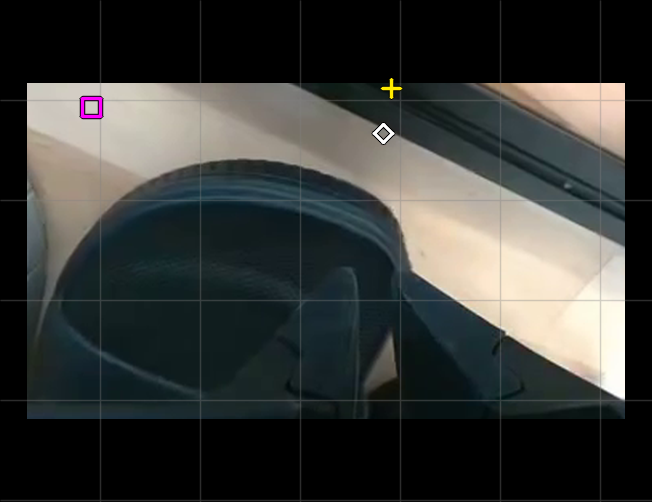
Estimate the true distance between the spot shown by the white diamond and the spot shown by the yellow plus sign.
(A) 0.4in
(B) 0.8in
(B)
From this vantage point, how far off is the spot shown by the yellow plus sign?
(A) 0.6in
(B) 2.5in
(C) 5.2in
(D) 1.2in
(C)
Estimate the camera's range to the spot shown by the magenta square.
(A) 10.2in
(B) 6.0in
(B)
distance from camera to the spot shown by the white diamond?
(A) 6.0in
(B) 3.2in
(A)
